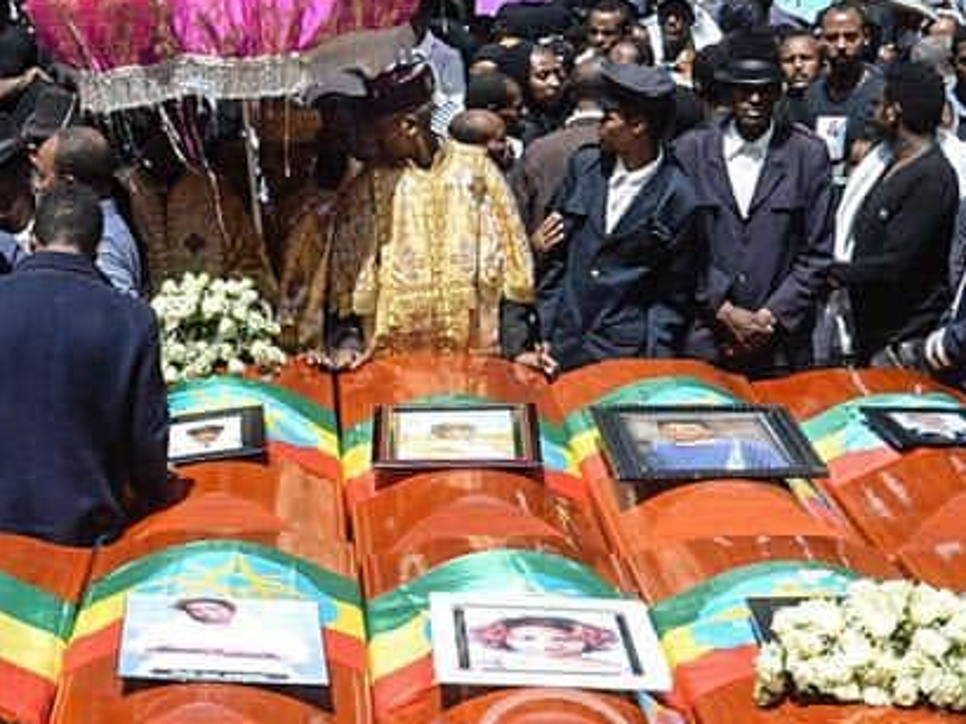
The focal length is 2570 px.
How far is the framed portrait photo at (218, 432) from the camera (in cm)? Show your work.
Edge pixels: (167, 441), (267, 432)
Actual size ≈ 27.9 cm
Apparent size = √((267 − 167)² + (441 − 432)²) = 100 px
Distance = focal length × actual size ÷ apparent size = 2570 × 27.9 ÷ 100 = 717.0 cm
